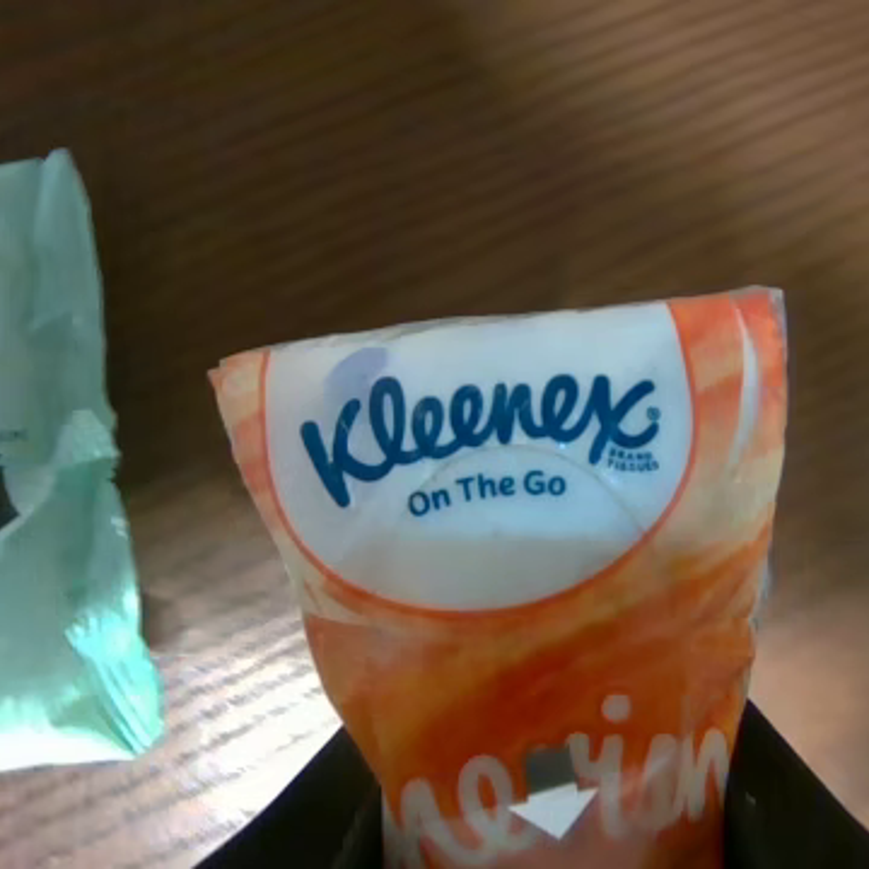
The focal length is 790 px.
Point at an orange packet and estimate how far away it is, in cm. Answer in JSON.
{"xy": [512, 469], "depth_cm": 6.4}
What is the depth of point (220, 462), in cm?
12.5
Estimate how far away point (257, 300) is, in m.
0.123
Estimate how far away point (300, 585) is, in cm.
6.8
